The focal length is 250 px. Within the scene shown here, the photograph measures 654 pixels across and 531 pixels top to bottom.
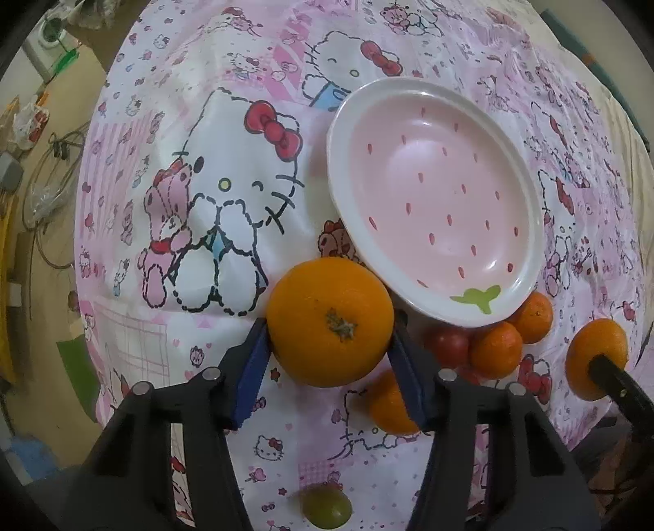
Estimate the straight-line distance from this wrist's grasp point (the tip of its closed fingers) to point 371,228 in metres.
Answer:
0.062

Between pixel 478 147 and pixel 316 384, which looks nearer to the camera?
pixel 316 384

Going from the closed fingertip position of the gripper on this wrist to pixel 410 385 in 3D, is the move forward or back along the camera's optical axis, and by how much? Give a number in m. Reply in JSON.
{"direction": "back", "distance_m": 0.051}

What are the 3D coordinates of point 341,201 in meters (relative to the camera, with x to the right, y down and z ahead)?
(0.007, -0.032, 0.131)

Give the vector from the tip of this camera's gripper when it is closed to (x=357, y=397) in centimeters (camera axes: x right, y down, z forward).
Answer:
(1.8, 4.6, 0.4)

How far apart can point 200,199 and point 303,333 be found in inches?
3.41

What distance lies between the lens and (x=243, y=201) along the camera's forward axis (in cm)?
12.7

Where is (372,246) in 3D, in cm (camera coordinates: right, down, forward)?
(2.4, -0.8, 13.2)

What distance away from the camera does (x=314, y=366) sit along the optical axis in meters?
0.096

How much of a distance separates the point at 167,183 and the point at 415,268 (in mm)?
158

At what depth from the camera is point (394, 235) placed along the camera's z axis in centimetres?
15.7

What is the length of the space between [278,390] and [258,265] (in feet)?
0.225

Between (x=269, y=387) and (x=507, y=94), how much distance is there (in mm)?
424

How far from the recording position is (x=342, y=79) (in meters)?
0.170

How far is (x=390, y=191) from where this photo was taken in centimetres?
16.6

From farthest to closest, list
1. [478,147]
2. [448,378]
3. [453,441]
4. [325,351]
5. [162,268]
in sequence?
[478,147]
[162,268]
[325,351]
[448,378]
[453,441]

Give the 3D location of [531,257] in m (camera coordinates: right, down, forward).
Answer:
(0.170, -0.004, 0.160)

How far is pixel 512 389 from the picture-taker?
2.38 inches

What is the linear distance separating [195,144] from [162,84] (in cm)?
10.4

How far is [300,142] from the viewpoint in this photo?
143 mm

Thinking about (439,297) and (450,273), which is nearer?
(439,297)

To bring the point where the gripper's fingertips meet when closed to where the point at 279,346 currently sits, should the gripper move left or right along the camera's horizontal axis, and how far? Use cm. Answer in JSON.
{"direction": "left", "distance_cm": 2.0}

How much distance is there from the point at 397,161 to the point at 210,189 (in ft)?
0.430

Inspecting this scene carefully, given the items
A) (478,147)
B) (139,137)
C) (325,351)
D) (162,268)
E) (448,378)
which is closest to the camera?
(448,378)

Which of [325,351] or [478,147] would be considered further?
[478,147]

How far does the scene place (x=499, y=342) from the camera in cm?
13.3

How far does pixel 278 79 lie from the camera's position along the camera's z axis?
14.9cm
